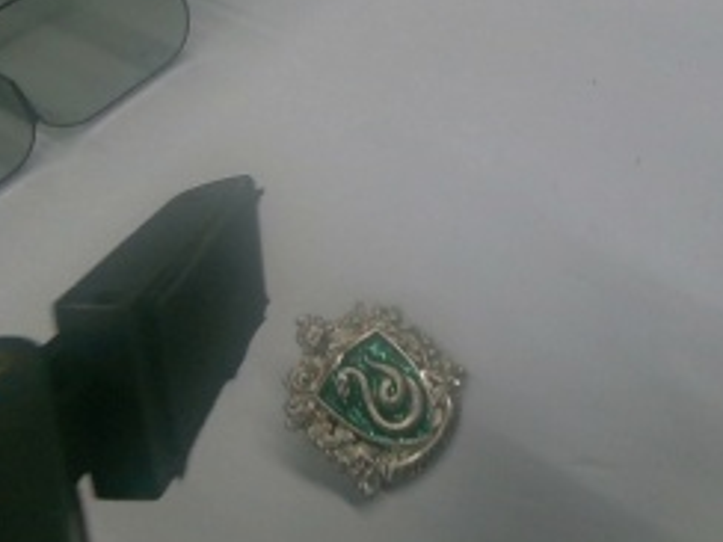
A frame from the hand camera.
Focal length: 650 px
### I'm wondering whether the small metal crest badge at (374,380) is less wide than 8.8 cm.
Yes.

